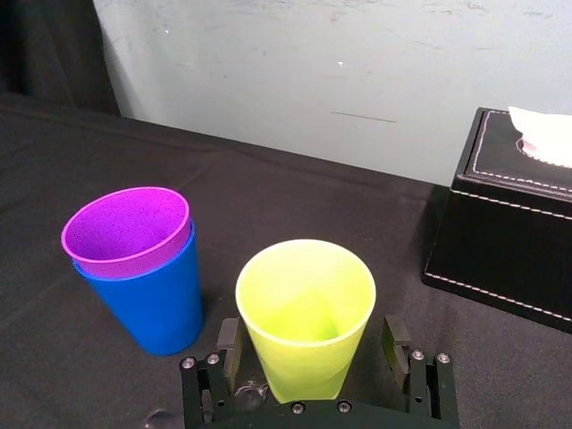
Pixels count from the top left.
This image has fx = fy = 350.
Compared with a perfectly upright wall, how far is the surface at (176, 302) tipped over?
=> 6°
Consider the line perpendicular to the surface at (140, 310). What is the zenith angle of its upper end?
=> 82°
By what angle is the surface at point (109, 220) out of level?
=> 80°
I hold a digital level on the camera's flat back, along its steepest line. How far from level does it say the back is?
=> 53°
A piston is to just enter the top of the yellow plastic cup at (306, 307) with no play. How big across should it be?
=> 5.9 cm
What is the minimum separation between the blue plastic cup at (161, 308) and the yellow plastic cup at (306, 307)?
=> 3.5 cm
